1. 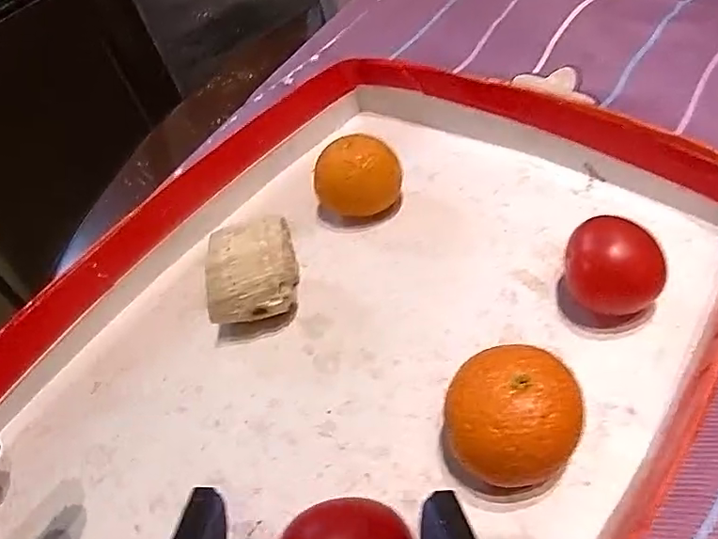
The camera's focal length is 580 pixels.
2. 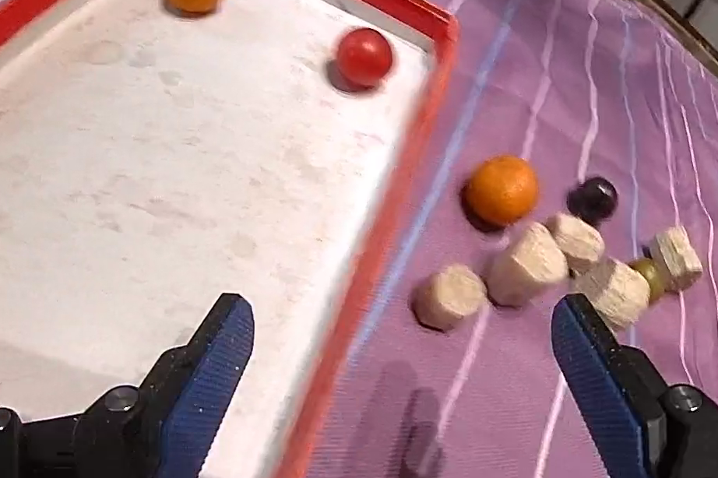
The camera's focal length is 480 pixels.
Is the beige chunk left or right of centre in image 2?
right
